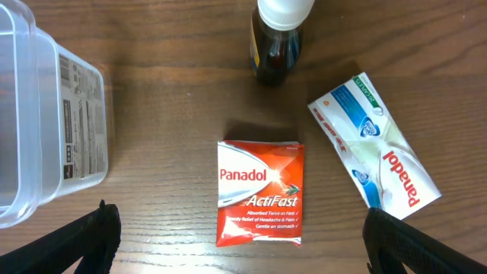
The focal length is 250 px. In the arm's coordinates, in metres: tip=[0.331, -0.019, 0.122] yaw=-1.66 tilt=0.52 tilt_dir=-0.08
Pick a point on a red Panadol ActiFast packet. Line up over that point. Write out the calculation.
Red Panadol ActiFast packet: at (260, 193)
Spot straight below the gripper: (242, 192)
Offset right in the picture ≈ 0.014 m
Offset up in the picture ≈ -0.001 m
Picture right, in the arm's axes = (cos(yaw), sin(yaw)) = (cos(-1.66), sin(-1.66)) = (-0.089, -0.996)
Picture up, in the arm's axes = (-sin(yaw), cos(yaw)) = (0.996, -0.089)
Move = offset right * picture right + offset up * picture up = 0.014 * (-0.089, -0.996) + (-0.001) * (0.996, -0.089) = (-0.002, -0.014) m
Target = tip + move = (0.331, -0.019) + (-0.002, -0.014) = (0.329, -0.033) m
Length of the move = sqrt((-0.002)^2 + (-0.014)^2) = 0.014 m
Lined up before moving (within 0.02 m)? 0.014 < 0.02, so yes
